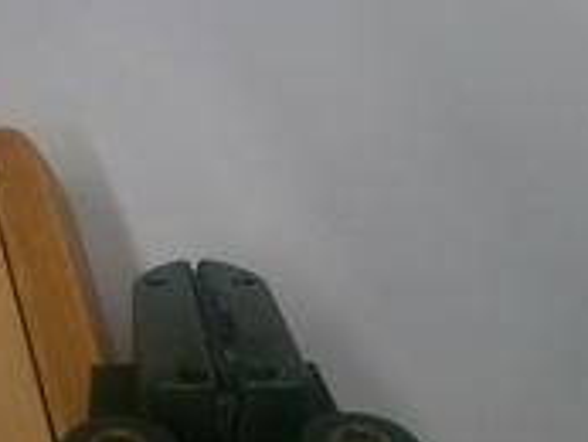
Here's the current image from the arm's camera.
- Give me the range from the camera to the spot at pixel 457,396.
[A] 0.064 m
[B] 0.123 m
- B
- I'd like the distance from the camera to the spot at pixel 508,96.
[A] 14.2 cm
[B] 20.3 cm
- A
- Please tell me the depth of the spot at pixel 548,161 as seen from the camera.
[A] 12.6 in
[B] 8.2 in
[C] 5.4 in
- C
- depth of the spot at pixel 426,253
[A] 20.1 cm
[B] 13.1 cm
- B
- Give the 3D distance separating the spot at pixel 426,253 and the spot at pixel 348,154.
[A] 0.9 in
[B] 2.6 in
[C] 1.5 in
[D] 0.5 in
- A
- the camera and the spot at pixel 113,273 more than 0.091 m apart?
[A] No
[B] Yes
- B
